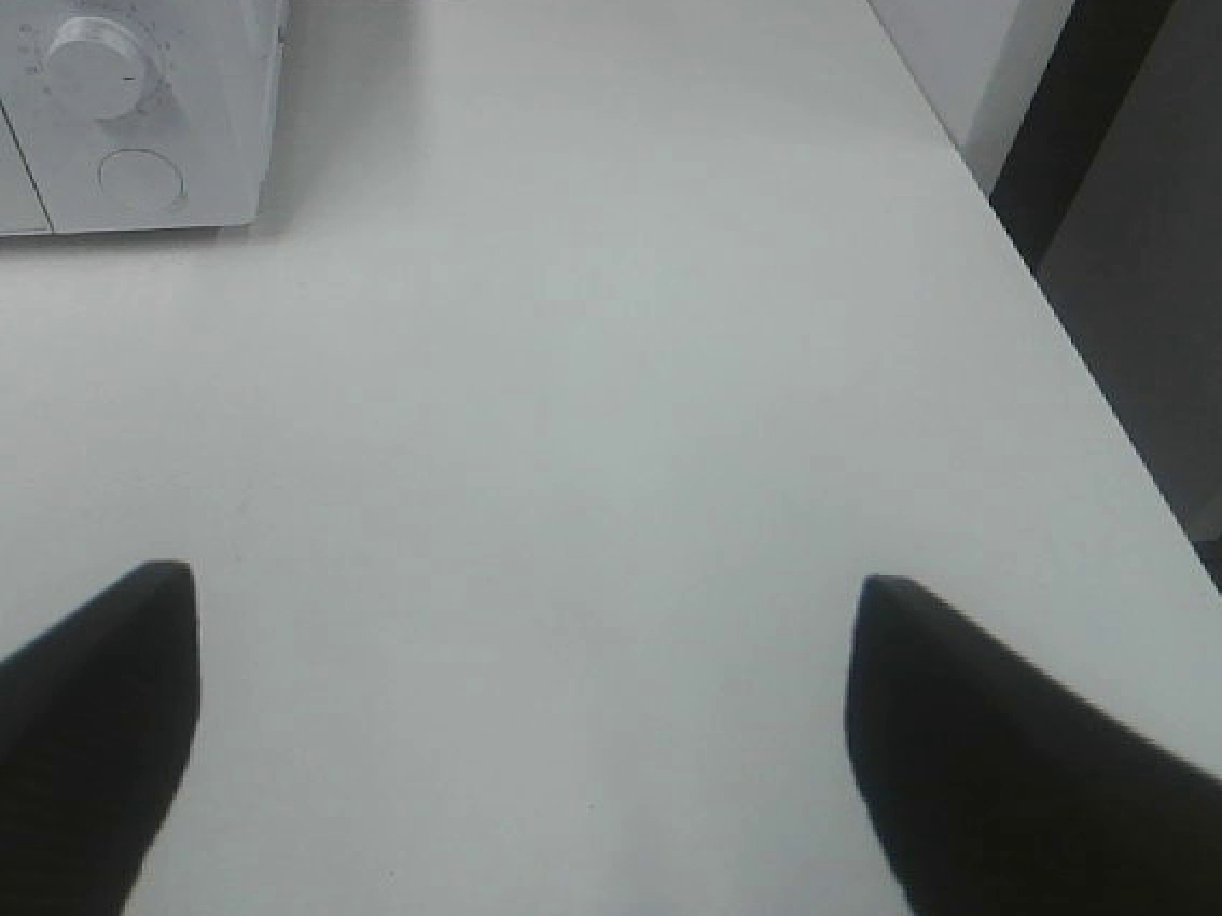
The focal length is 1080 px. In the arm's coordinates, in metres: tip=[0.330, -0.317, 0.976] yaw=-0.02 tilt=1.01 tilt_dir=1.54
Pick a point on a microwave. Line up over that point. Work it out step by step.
Microwave: at (63, 61)
Spot straight below the gripper: below the picture
Gap right in the picture ≈ -0.171 m
Gap up in the picture ≈ 0.302 m
Picture right, in the arm's axes = (cos(yaw), sin(yaw)) = (cos(-0.02), sin(-0.02)) = (1.000, -0.020)
Picture up, in the arm's axes = (-sin(yaw), cos(yaw)) = (0.020, 1.000)
Move = gap right × picture right + gap up × picture up = -0.171 × (1.000, -0.020) + 0.302 × (0.020, 1.000) = (-0.165, 0.305) m
Target = tip + move = (0.330, -0.317) + (-0.165, 0.305) = (0.165, -0.012) m
Distance to move = √((-0.165)² + 0.305²) = 0.347 m
Lined up before moving (within 0.02 m)? 0.347 ≥ 0.02, so no
